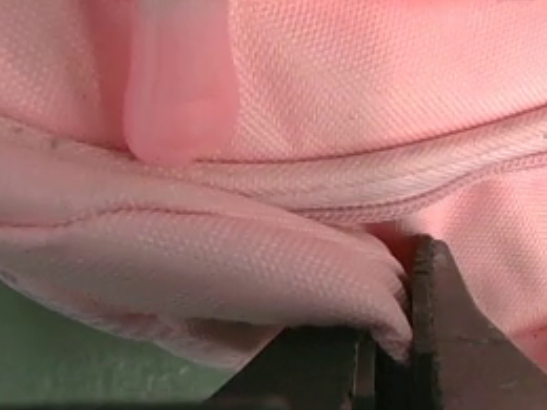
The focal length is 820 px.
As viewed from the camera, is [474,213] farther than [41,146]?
Yes

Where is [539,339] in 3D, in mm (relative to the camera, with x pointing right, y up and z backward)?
(52, -26, -156)

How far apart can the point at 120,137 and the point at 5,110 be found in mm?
15

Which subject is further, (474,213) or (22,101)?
(474,213)

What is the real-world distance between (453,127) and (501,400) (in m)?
0.068

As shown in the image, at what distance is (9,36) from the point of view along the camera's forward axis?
0.115m

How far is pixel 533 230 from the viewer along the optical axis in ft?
0.499

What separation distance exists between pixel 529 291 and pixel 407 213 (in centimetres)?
3.6

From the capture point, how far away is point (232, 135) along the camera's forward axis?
0.403 ft

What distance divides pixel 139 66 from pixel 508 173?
2.78 inches

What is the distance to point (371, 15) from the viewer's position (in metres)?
0.131

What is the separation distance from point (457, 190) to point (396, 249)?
0.016 metres

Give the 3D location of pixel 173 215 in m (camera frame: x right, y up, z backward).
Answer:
(-0.012, -0.001, -0.108)

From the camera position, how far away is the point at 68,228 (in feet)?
0.357

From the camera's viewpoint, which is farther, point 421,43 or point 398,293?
point 421,43

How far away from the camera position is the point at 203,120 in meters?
0.117

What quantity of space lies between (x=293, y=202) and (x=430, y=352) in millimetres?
40

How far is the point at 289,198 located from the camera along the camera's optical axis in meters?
0.124

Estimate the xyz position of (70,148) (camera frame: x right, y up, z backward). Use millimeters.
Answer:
(-27, 8, -116)

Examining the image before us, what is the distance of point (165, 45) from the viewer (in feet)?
0.369

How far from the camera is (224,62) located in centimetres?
11.8
